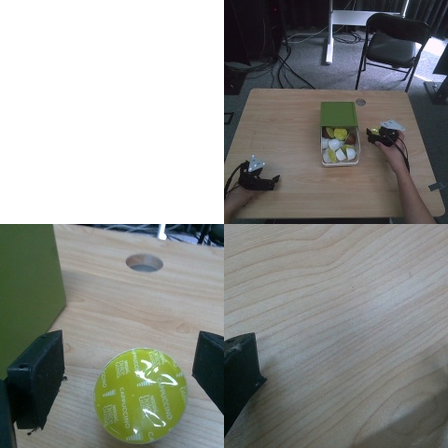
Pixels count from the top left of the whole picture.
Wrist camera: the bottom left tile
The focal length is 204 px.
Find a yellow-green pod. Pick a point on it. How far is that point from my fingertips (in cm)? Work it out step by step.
Where the fingertips would meet: at (124, 347), depth ≈ 11.2 cm
Yellow-green pod: at (140, 394), depth ≈ 11.1 cm
Ahead = object depth − fingertip depth = 11.1 − 11.2 = -0.1 cm
Right of the fingertips ≈ 0.8 cm
Down from the fingertips ≈ 2.6 cm
Straight-line distance = √(ahead² + right² + down²) = √((-0.1)² + 0.8² + 2.6²) = 2.7 cm
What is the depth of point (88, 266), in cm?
26.6
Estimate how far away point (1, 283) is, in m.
0.12
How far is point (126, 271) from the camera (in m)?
0.26
